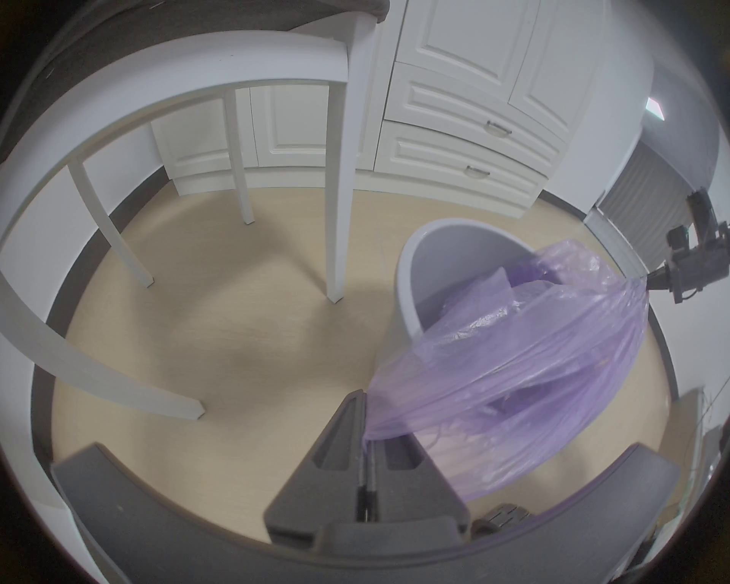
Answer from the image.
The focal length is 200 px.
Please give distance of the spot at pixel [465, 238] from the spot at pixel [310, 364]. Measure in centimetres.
30.0 centimetres
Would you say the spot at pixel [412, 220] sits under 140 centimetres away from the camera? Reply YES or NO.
YES
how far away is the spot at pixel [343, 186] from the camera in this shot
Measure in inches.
8.1 inches
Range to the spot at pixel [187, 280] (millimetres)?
370 millimetres
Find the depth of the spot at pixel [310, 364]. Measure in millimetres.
318 millimetres
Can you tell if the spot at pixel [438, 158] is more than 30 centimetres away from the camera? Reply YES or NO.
YES
